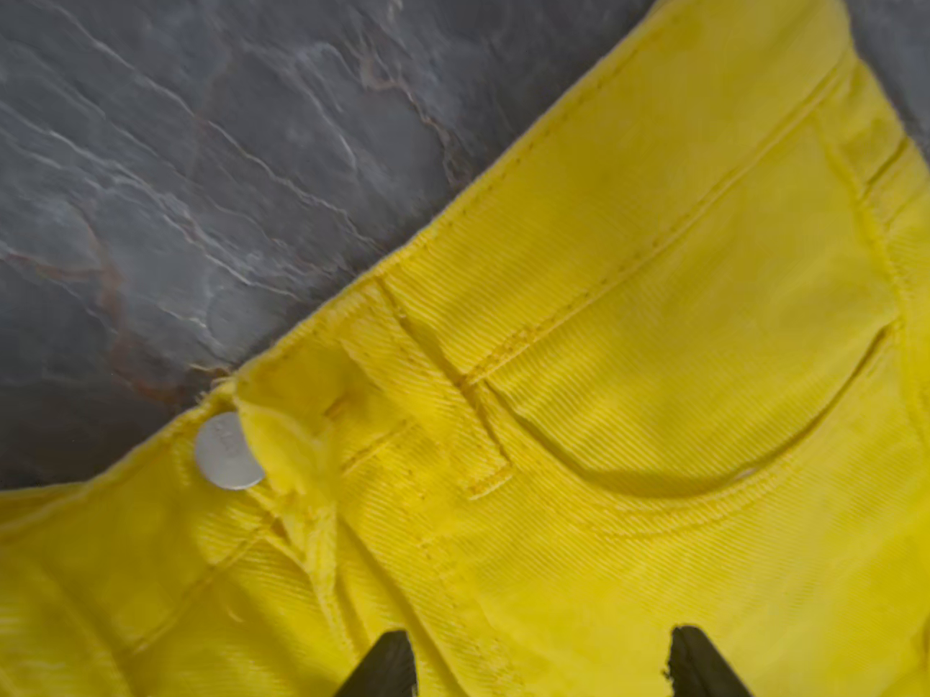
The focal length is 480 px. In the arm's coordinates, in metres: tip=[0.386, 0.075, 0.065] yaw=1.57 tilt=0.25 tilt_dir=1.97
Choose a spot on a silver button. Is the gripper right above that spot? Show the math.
Silver button: at (229, 451)
Going straight down, the gripper lands at: (497, 532)
Gap right in the picture ≈ -0.060 m
Gap up in the picture ≈ 0.030 m
Picture right, in the arm's axes = (cos(yaw), sin(yaw)) = (cos(1.57), sin(1.57)) = (0.001, 1.000)
Picture up, in the arm's axes = (-sin(yaw), cos(yaw)) = (-1.000, 0.001)
Move = gap right × picture right + gap up × picture up = -0.060 × (0.001, 1.000) + 0.030 × (-1.000, 0.001) = (-0.030, -0.060) m
Goal = tip + move = (0.386, 0.075) + (-0.030, -0.060) = (0.356, 0.015) m
Length of the move = √((-0.030)² + (-0.060)²) = 0.067 m
Lined up (within 0.02 m)? 0.067 ≥ 0.02, so no
